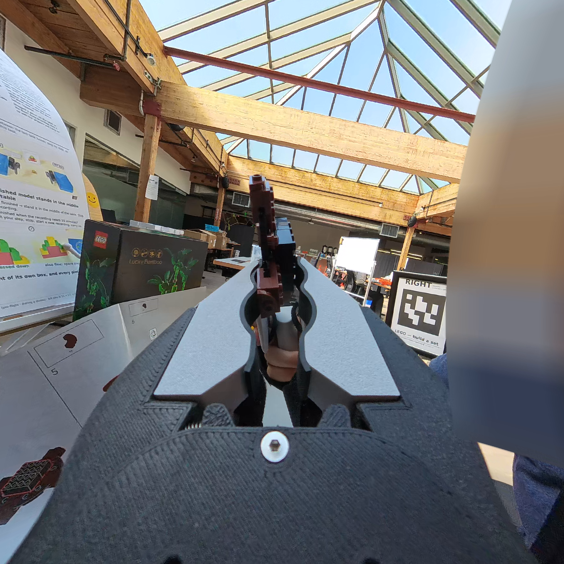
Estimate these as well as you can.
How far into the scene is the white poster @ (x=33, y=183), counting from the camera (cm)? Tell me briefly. 31.3 cm, roughly.
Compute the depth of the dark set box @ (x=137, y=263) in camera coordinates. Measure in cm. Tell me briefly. 32.8 cm from the camera.
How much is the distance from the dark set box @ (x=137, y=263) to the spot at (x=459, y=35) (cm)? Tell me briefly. Around 706.4 cm.
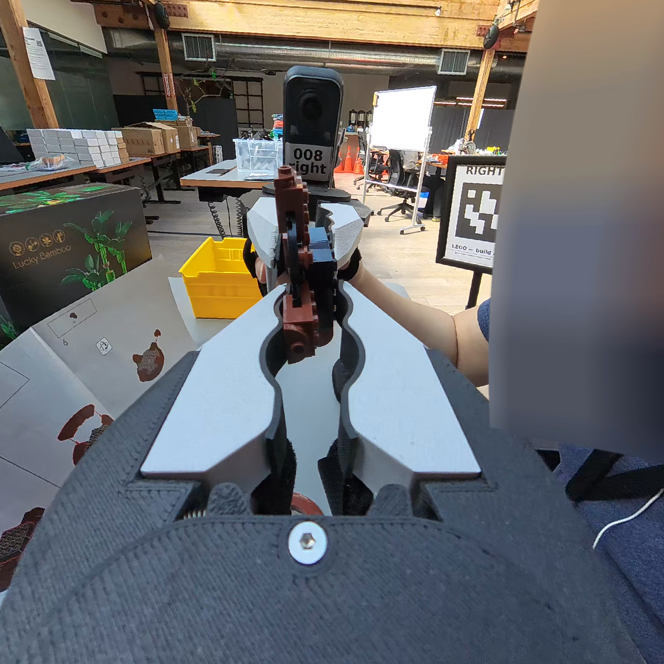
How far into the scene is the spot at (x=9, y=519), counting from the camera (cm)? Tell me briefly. 26.7 cm, roughly.
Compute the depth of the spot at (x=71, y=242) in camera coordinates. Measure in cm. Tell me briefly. 31.2 cm from the camera.
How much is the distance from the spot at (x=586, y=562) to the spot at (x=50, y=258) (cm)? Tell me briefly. Around 40.4 cm.
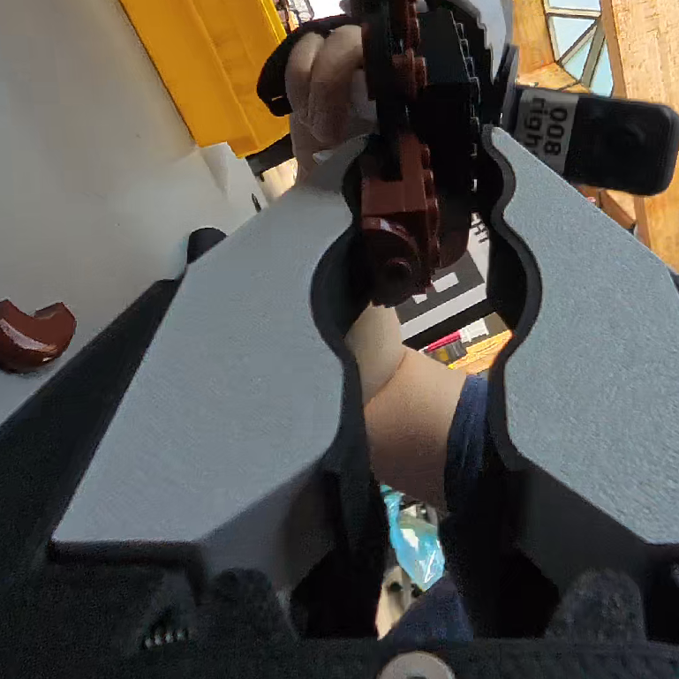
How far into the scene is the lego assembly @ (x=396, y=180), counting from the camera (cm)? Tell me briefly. 11.3 cm, roughly.
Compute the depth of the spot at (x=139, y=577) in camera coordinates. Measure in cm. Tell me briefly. 7.0 cm from the camera.
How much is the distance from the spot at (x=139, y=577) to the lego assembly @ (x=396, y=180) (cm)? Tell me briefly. Around 6.8 cm.
